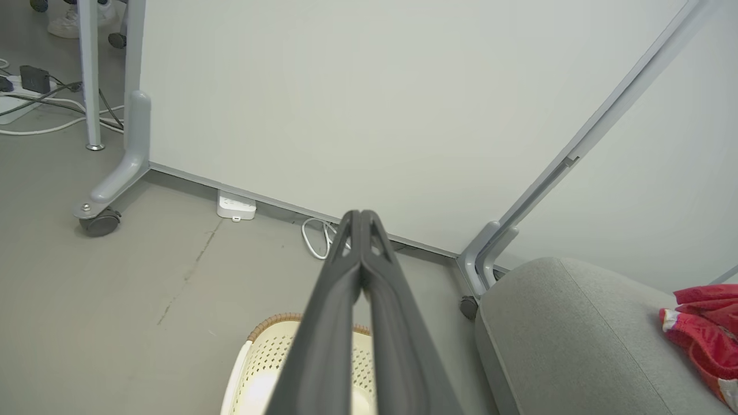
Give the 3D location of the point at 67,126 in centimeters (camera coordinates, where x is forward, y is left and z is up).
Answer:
(74.0, 82.6, 19.8)

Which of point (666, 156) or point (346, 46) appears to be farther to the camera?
point (666, 156)

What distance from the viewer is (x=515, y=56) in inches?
22.91

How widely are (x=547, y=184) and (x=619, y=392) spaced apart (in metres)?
0.531

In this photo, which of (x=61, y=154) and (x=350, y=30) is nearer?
(x=350, y=30)

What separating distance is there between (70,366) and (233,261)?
1.010 feet

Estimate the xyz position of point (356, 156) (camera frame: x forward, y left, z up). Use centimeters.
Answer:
(69.2, 2.6, 10.2)

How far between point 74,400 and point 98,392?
2.8 cm

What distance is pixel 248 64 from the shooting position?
1.837ft

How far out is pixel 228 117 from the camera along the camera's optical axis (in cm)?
61.7

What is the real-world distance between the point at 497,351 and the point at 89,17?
1.155 meters

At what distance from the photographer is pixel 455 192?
0.772 m

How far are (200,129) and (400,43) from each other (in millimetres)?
468

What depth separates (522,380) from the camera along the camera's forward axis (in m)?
0.522

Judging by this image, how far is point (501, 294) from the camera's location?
0.651 metres

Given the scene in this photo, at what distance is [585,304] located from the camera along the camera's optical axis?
0.496m

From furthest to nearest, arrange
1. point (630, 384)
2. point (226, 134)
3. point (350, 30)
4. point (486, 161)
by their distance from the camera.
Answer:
point (486, 161), point (226, 134), point (350, 30), point (630, 384)

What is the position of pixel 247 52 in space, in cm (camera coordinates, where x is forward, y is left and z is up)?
(54.7, 23.4, 28.4)

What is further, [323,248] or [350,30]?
[323,248]

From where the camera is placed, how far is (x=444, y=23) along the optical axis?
1.773 feet

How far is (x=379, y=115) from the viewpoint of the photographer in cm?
63.6

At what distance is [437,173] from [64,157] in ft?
3.045

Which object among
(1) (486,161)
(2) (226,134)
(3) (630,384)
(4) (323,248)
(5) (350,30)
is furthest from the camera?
(4) (323,248)
